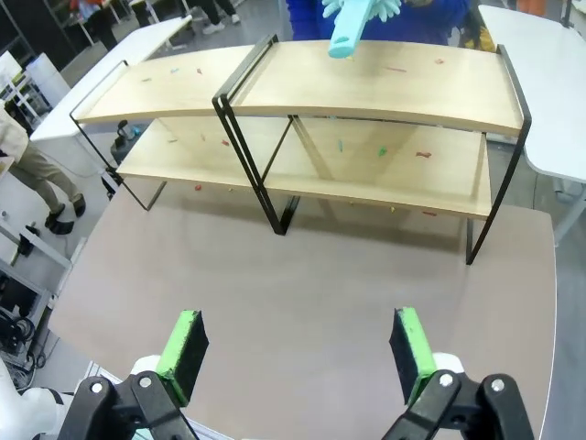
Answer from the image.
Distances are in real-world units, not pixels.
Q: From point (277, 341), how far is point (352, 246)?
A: 9.5 inches
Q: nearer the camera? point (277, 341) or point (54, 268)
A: point (277, 341)
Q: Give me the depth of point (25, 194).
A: 111.5 inches
